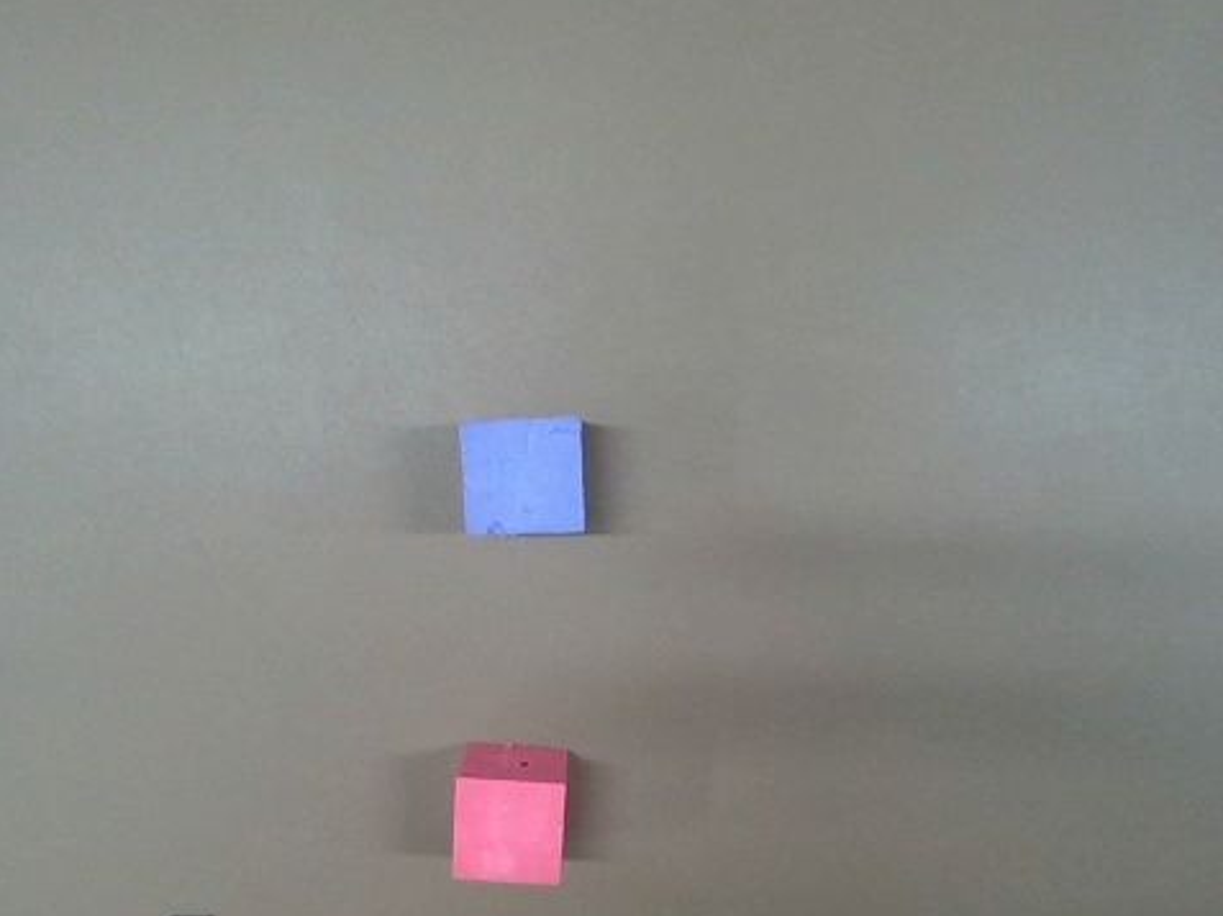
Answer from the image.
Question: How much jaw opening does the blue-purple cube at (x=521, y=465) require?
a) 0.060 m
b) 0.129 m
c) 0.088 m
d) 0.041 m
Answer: a)

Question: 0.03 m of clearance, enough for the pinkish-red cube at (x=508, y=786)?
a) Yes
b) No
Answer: b)

